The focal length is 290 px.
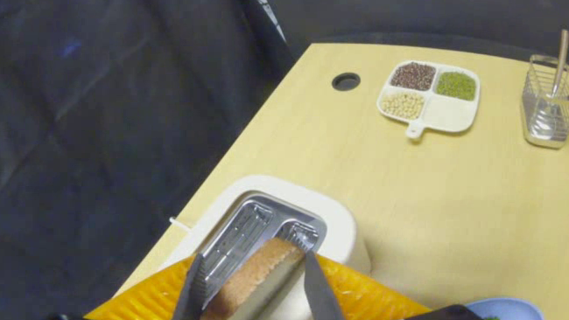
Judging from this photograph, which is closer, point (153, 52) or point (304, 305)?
point (304, 305)

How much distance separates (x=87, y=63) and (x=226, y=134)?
0.416 metres

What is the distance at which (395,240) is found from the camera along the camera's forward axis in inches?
12.30

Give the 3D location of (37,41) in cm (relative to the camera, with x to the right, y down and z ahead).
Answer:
(-46.0, -25.4, 34.3)

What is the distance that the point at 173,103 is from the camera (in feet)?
2.034

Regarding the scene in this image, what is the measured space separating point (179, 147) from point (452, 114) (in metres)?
0.587

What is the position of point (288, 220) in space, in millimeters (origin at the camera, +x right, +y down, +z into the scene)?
(3, 48, 195)

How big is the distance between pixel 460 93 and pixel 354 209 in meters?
0.271

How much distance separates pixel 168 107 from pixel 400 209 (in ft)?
1.769

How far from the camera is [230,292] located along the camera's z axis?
0.122 m

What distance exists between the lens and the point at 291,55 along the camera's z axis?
2.542 feet

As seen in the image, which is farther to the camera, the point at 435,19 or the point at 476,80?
the point at 435,19

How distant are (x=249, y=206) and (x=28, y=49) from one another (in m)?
0.541

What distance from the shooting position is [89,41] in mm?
427

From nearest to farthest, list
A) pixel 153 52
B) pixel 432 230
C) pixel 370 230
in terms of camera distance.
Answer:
1. pixel 432 230
2. pixel 370 230
3. pixel 153 52

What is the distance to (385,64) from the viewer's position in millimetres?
523

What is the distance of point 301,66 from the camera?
2.045ft

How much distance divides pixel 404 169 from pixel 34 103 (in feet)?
2.141

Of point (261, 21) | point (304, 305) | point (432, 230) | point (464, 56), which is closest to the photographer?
point (304, 305)

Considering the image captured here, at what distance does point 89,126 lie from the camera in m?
0.491

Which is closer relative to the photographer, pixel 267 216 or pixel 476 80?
pixel 267 216

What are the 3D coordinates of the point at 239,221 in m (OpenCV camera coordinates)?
(-0.034, 0.054, 0.212)

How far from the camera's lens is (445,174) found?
337 mm
